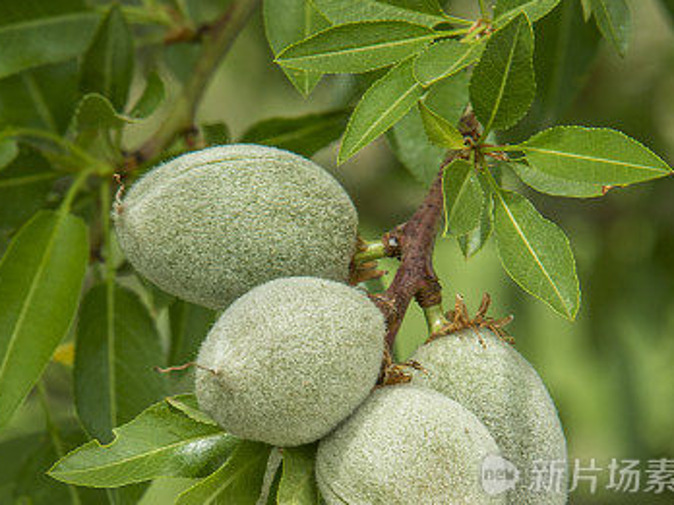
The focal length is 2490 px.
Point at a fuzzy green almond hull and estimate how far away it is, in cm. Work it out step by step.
Pixel: (235, 223)
Edges: (117, 229), (355, 215)
Size in pixels = √((355 − 117)² + (229 − 215)²) = 238 px
Physical size ≈ 3.6 cm
Depth = focal length × physical size ÷ size in pixels = 2490 × 3.6 ÷ 238 = 37.7 cm
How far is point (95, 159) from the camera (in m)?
0.422
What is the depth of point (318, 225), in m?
0.371
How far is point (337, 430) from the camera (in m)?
0.361
